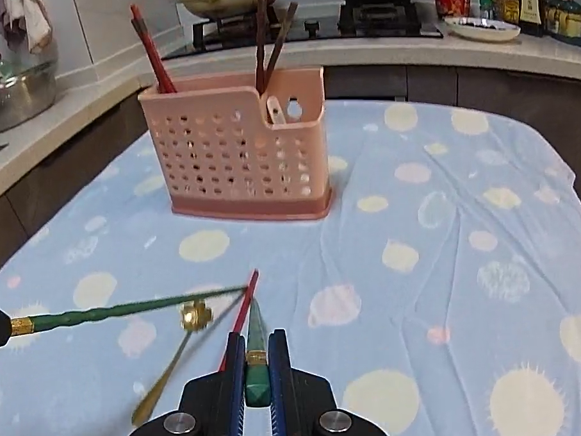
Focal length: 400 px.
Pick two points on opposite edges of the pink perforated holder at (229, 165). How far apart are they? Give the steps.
Physical size ≈ 15.7 cm
Edges: (230, 74), (239, 218)
Size in the image = √((239 - 230)² + (218 - 74)²) = 144 px
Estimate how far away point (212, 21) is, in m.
1.088
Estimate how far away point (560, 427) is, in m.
0.188
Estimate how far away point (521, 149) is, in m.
0.458
